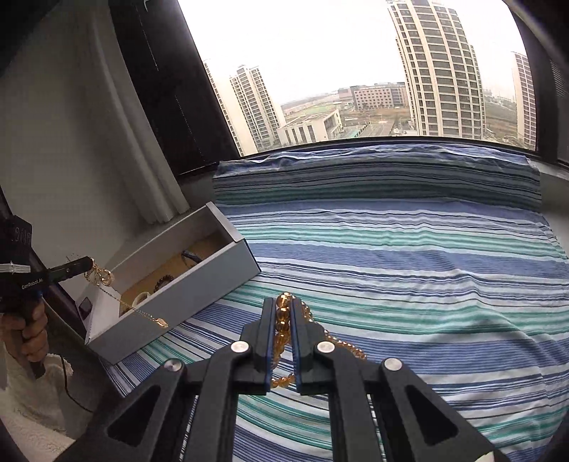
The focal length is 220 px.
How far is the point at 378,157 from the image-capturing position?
522mm

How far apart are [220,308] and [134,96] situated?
3.153ft

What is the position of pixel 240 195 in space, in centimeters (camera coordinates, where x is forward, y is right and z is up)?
(79.9, -15.6, 18.6)

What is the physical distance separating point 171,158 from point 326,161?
89.0 centimetres

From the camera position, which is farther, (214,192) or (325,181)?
(214,192)

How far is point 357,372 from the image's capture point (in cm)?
6.4

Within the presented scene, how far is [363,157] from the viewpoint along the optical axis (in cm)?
54.3

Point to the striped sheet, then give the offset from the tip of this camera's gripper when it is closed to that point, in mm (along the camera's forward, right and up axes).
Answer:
(408, 284), offset (211, 226, -34)

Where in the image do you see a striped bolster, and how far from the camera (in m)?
(372, 178), 0.557 m

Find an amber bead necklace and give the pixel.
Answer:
[281,320]

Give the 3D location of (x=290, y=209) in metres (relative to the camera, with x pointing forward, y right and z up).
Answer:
(0.665, 0.027, 0.108)

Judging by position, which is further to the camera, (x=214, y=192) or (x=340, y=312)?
(x=214, y=192)

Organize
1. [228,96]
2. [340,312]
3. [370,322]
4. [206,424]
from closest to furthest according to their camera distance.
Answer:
[206,424] → [370,322] → [340,312] → [228,96]

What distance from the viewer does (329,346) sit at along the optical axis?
7.8 centimetres

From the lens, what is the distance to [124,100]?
60.8 centimetres

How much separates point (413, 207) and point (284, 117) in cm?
55.0

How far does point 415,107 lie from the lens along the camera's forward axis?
1.623ft

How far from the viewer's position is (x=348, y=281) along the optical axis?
394 mm

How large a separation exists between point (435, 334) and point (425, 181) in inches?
16.40

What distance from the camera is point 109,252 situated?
36.46 inches
